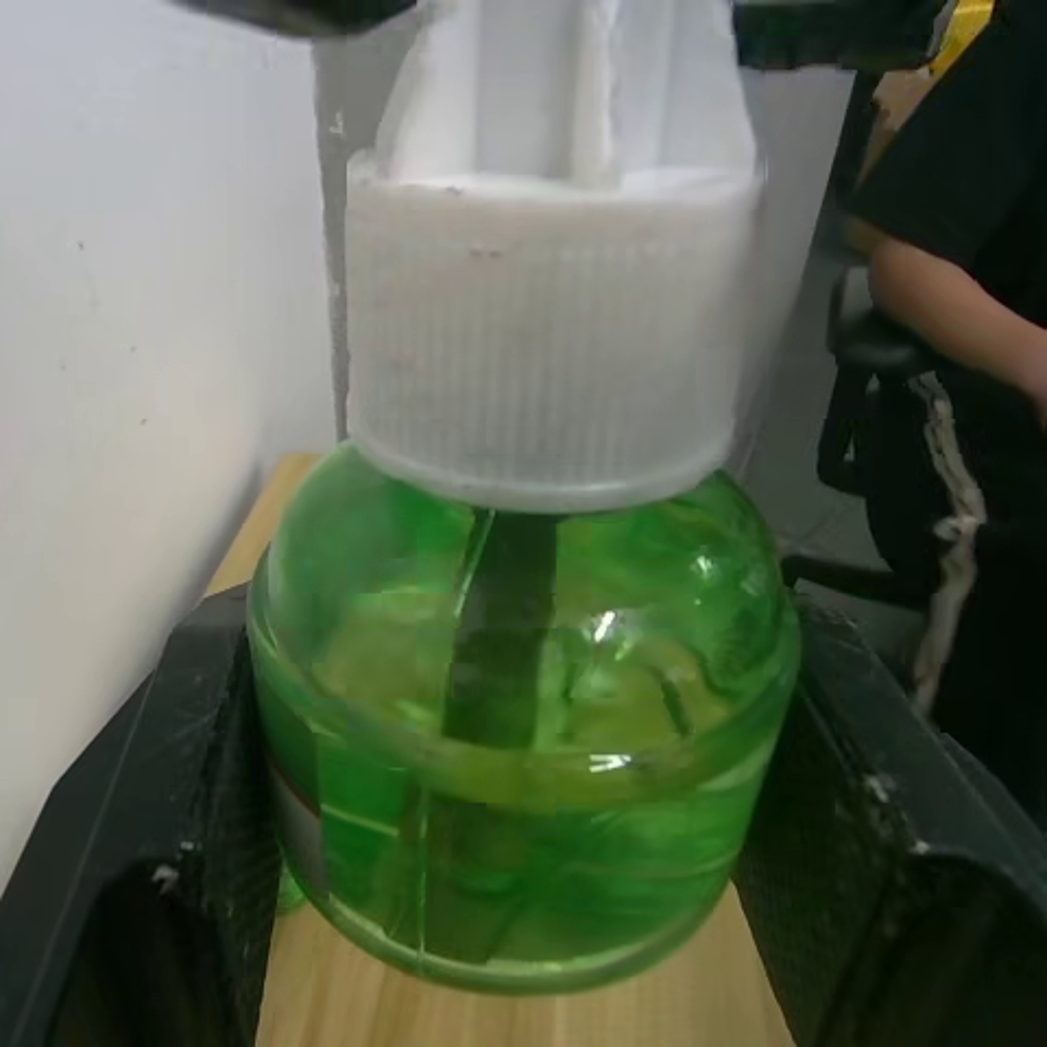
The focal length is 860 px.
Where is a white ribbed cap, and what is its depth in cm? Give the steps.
Pixel: (579, 404)
Endpoints: (347, 256), (747, 256)
Size in pixels = 747 - 347 = 400 px
Actual size ~ 2.6 cm
Depth = focal length * actual size / size in pixels = 860 * 2.6 / 400 = 5.6 cm
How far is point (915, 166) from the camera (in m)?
0.862
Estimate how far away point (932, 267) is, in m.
0.860
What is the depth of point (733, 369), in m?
0.059
